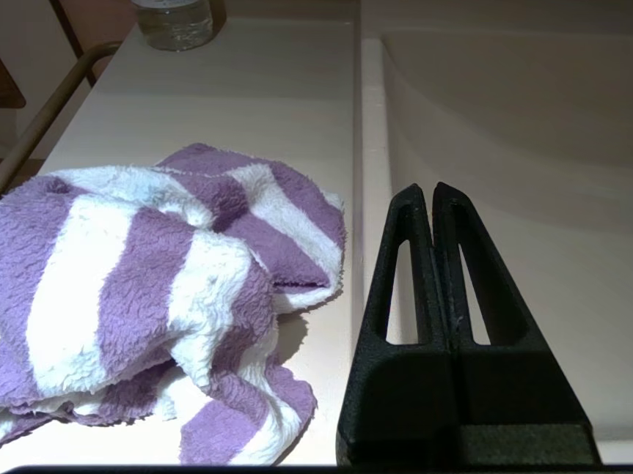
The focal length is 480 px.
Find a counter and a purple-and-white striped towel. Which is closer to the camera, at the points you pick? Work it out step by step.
Counter: pixel (224, 98), depth ≈ 39.3 cm
Purple-and-white striped towel: pixel (122, 274), depth ≈ 18.3 cm
Depths: 18.3 < 39.3
Closer to the camera: purple-and-white striped towel
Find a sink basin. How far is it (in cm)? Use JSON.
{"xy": [576, 296], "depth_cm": 33.5}
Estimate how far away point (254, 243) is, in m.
0.258
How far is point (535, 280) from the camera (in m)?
0.340
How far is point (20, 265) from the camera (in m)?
0.182
